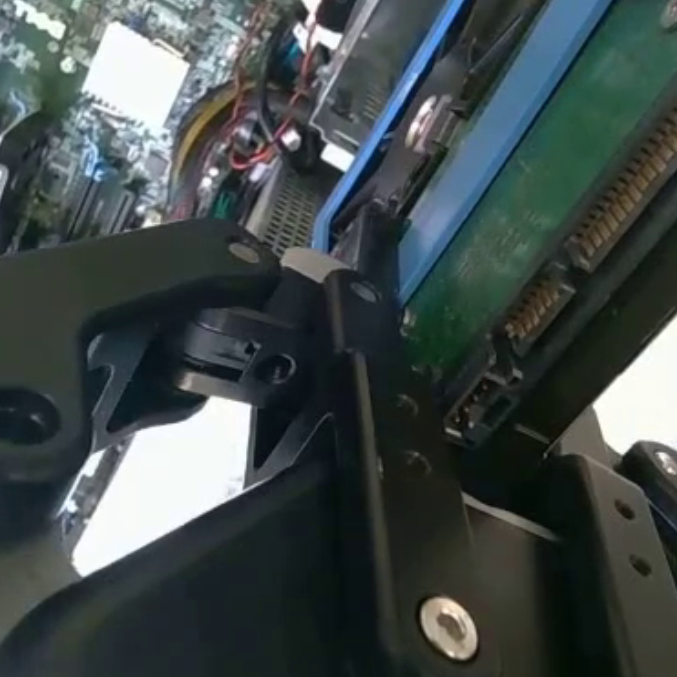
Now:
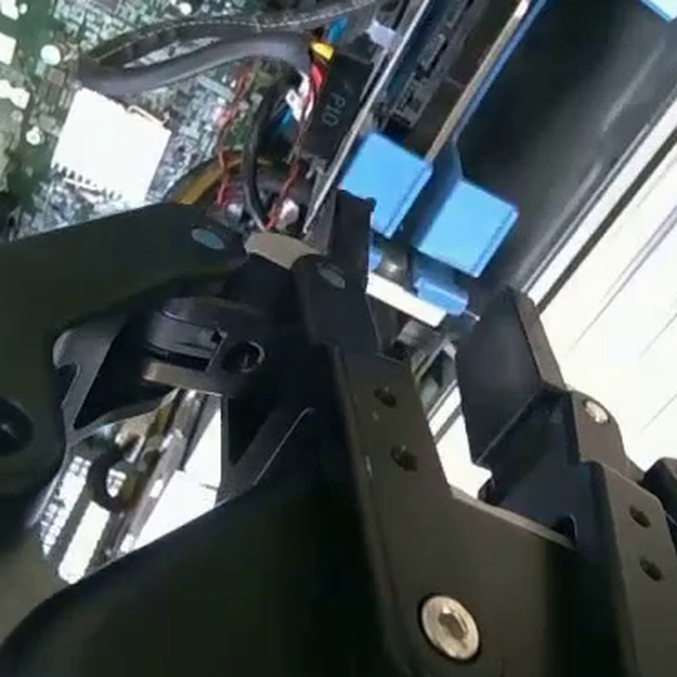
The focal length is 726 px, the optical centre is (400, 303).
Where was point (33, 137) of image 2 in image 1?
[66, 66]
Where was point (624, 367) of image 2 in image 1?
hidden
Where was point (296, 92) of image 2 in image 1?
[303, 25]
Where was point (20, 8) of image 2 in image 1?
out of view
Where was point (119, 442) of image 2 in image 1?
hidden
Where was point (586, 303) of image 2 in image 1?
hidden
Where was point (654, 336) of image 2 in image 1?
hidden
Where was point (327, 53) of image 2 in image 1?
out of view
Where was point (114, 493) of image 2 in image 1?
hidden
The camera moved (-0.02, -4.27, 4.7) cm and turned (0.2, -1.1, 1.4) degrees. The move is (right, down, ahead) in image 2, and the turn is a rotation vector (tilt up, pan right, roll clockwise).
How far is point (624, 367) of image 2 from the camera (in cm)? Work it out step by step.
Same point in image 1: hidden, so can't triangulate
Estimated depth ≈ 43.6 cm
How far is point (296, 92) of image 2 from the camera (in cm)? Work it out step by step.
Same point in image 1: (303, 25)
Lens distortion: small
Without the rotation = (303, 25) rotated by (-0.2, 1.1, -1.4) degrees = (311, 31)
Parallax in y = 31 − 92 = -61 px
Pixels from centre = 31 − 303 = -272 px
Depth = (focal length × move down − pixels from centre × move ahead) ÷ parallax = (726 × (-4.27) − (-272) × 4.7) ÷ (-61) = (-3100.02 − (-1278.4)) ÷ (-61) = -1821.62 ÷ (-61) = 29.9 cm
